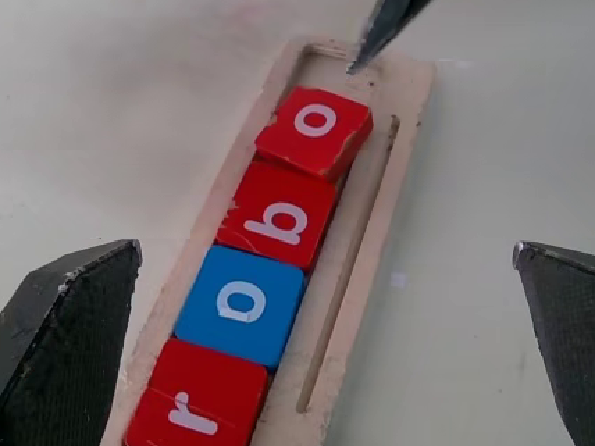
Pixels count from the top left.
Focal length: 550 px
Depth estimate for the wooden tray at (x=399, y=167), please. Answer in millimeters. 190 millimeters
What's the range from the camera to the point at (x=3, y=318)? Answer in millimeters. 68 millimeters
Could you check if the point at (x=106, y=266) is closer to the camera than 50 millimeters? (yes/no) No
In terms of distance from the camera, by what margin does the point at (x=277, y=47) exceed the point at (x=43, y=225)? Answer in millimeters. 38 millimeters
